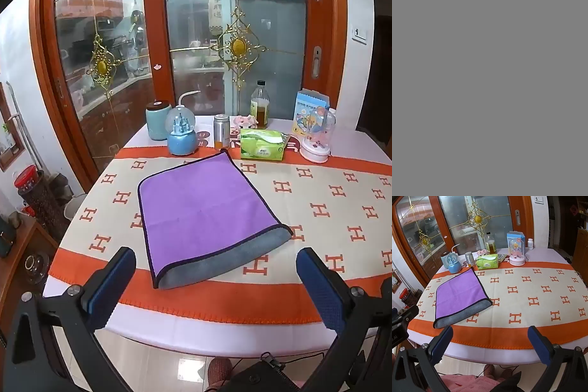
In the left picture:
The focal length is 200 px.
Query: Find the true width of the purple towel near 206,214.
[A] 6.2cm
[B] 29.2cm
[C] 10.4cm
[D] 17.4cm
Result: [B] 29.2cm
